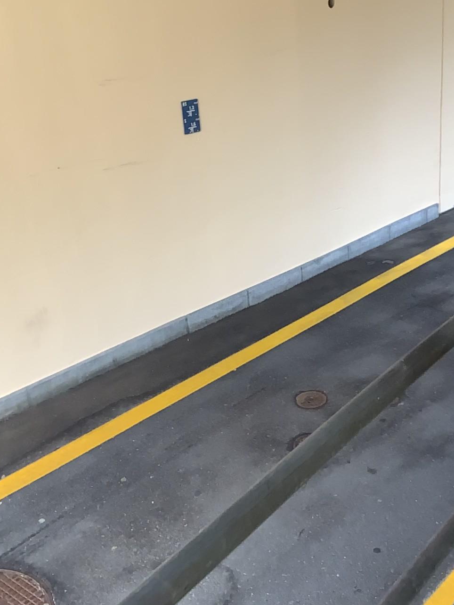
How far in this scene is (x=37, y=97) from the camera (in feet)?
14.3

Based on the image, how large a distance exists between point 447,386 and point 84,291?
237cm

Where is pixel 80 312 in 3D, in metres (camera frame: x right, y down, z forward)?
(-0.95, 0.06, 4.96)

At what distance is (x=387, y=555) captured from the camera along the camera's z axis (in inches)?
132

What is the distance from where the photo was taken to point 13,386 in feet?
15.7

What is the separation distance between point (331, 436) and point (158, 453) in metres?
3.38

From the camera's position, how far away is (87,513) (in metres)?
3.85

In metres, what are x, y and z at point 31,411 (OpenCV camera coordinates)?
(-1.22, 0.67, 4.81)

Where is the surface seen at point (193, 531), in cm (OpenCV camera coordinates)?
(-15, 106, 358)

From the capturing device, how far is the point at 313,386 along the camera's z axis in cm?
466

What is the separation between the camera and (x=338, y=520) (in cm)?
357

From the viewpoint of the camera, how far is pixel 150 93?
15.9 feet

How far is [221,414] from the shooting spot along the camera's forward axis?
181 inches

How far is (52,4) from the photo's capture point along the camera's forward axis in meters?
4.26
